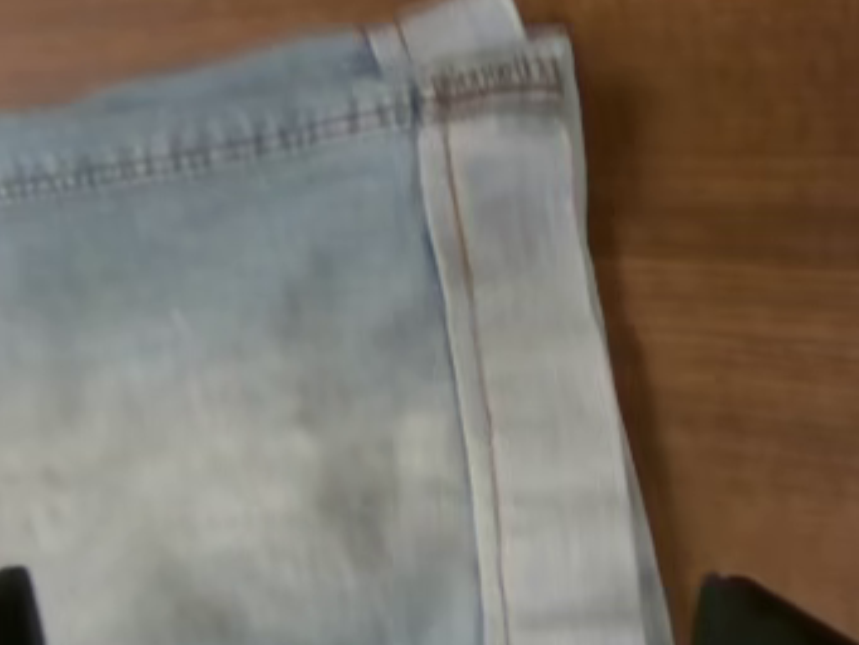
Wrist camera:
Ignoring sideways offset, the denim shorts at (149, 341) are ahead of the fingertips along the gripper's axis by 0.127 m.
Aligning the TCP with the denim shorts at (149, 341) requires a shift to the left.
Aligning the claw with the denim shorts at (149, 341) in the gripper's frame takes 0.065 m left and 0.029 m down.
